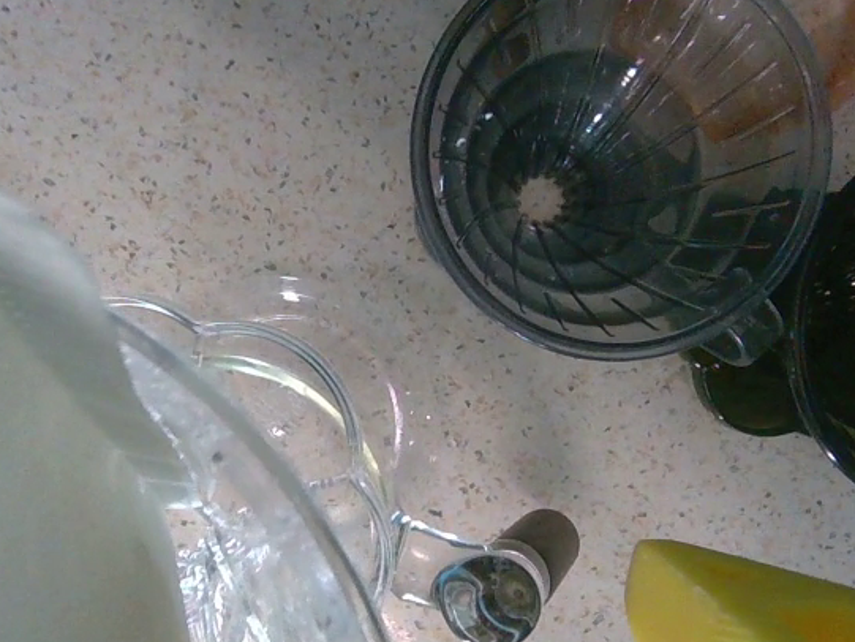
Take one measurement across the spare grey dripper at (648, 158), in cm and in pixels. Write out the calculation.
True span ≈ 10.5 cm
Edges: (411, 158), (828, 158)
Span in pixels = 828 - 411 = 417 px
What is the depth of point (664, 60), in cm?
17.3
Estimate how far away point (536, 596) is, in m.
0.139
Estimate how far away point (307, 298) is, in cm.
23.8
